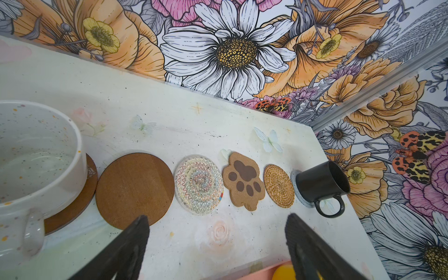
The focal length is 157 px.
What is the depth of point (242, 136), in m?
0.445
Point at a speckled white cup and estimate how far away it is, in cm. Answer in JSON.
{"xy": [36, 155], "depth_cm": 19.5}
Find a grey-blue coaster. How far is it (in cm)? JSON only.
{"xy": [296, 192], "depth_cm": 44.1}
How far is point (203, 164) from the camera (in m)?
0.328
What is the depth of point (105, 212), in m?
0.209
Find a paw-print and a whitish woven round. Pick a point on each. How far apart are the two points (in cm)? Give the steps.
Paw-print: at (243, 180), depth ≈ 36.1 cm
Whitish woven round: at (199, 186), depth ≈ 29.9 cm
Offset across the image ≈ 9.4 cm
Depth offset = 36.1 - 29.9 = 6.2 cm
Straight-line distance = sqrt(offset across the image^2 + depth offset^2) = sqrt(9.4^2 + 6.2^2) = 11.3 cm
